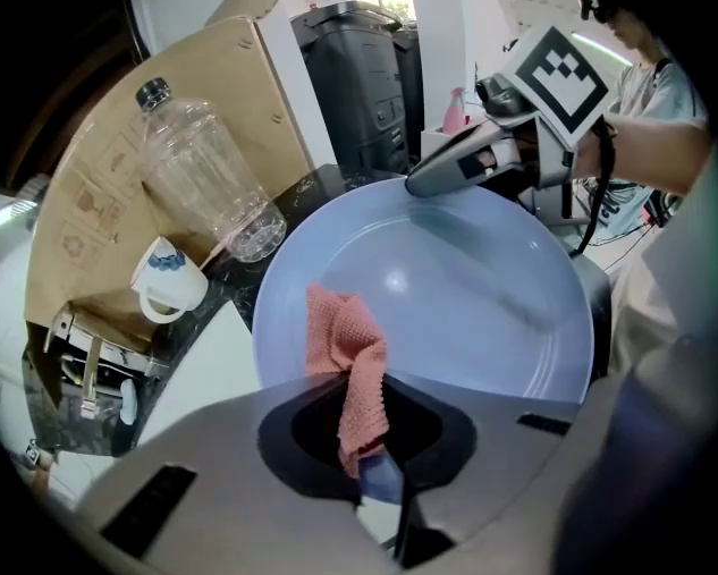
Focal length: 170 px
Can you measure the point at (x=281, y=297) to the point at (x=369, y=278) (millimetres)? 80 mm
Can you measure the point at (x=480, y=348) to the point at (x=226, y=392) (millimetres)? 243 mm
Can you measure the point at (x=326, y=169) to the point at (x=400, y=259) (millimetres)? 267 mm
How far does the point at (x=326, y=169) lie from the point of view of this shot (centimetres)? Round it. 30 cm
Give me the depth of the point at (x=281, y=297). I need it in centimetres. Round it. 14 cm
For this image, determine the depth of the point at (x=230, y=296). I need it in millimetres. 187 mm
